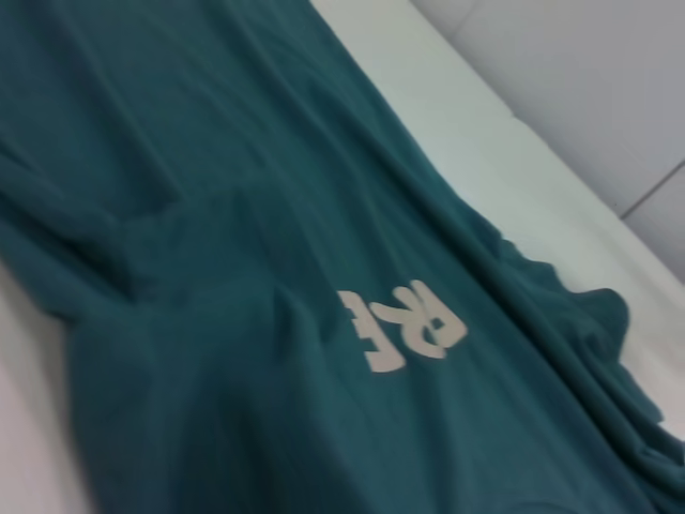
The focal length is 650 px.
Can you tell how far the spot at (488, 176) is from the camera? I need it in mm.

668mm

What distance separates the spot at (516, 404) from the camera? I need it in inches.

15.2in

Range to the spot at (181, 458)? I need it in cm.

22.4cm

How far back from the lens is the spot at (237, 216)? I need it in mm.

354mm

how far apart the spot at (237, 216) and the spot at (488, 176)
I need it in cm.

38.3cm

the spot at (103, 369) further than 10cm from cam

yes

